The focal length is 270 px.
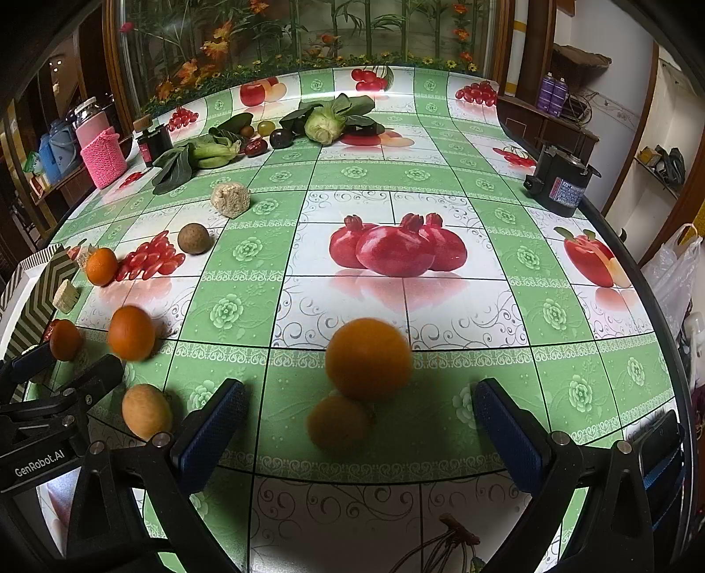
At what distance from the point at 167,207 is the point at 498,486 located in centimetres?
33.1

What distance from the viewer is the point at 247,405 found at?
0.355 ft

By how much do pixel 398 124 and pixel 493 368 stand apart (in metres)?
0.359

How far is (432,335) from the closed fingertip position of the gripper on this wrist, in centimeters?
4.1

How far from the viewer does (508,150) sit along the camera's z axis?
0.301 metres

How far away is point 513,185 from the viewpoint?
230 millimetres

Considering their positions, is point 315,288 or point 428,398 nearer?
point 428,398

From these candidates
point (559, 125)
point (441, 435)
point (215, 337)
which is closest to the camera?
point (441, 435)

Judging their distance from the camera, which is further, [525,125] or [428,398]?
[525,125]

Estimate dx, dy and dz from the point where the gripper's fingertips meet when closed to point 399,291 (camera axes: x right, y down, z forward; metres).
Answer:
(0.020, -0.043, 0.017)

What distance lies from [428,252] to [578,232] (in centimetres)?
17.4

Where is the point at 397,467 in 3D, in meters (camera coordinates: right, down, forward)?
(0.015, 0.065, 0.093)

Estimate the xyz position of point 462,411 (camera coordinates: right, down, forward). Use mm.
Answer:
(45, 47, 107)

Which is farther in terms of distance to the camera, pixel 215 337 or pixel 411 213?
pixel 411 213

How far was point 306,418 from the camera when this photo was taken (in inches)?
4.12

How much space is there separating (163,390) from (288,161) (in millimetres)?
237

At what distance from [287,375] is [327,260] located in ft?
0.240

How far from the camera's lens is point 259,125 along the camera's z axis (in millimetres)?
296

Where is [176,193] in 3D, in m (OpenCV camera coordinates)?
(-0.197, -0.118, 0.225)

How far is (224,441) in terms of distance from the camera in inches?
3.24

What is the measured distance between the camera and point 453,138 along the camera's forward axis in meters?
0.305

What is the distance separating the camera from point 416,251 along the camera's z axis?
0.165m

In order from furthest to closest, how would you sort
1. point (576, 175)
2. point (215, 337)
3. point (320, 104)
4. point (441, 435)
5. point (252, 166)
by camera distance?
point (320, 104) → point (252, 166) → point (576, 175) → point (215, 337) → point (441, 435)

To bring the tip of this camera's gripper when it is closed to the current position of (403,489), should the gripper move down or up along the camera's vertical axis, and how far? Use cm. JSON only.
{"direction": "down", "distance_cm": 3.6}

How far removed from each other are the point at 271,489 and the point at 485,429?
93mm

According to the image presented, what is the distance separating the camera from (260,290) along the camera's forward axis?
0.481 feet

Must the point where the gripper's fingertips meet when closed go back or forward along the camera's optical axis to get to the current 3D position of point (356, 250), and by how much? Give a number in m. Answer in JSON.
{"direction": "forward", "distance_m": 0.036}
